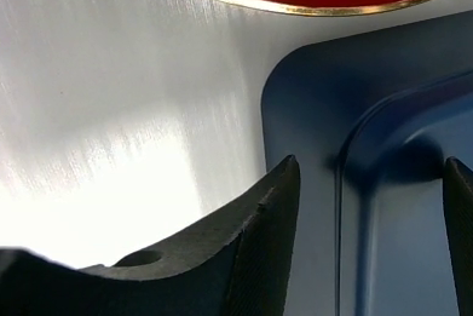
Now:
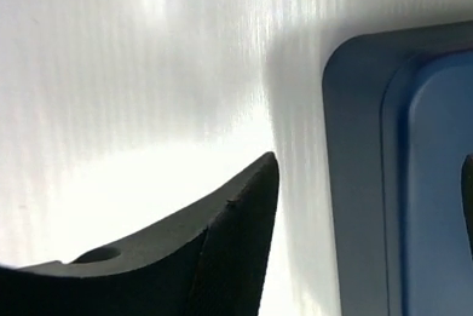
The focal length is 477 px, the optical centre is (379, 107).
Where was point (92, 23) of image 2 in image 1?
out of view
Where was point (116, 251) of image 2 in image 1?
on the gripper
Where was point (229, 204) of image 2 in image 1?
on the gripper
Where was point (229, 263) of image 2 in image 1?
on the gripper
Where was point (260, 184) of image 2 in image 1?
on the gripper
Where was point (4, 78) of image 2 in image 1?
out of view
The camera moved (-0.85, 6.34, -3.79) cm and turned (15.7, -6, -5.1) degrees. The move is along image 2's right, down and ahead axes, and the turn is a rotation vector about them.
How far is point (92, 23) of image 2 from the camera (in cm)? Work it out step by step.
In image 1: out of view, so can't triangulate
Estimated depth ≈ 16.0 cm
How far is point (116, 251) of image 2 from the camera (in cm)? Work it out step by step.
In image 1: it moves with the camera, so can't triangulate
Estimated depth ≈ 7.5 cm
